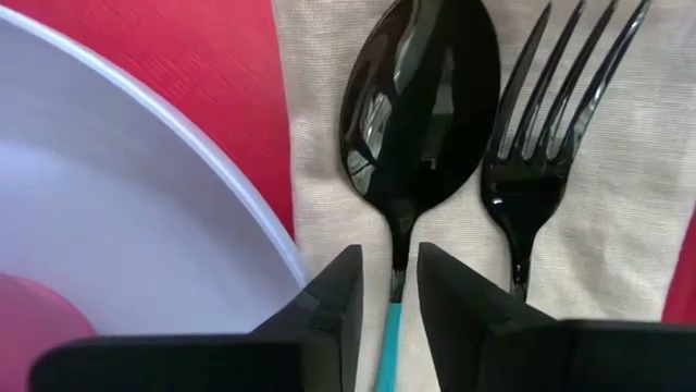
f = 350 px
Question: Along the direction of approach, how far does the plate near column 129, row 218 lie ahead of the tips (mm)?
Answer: 19 millimeters

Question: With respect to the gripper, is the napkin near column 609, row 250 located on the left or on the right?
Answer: right

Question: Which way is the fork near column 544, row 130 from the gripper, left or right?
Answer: right

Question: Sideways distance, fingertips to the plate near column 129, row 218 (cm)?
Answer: 9.1 centimeters to the left

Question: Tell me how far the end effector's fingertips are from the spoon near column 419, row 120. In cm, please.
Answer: 4.2 centimeters

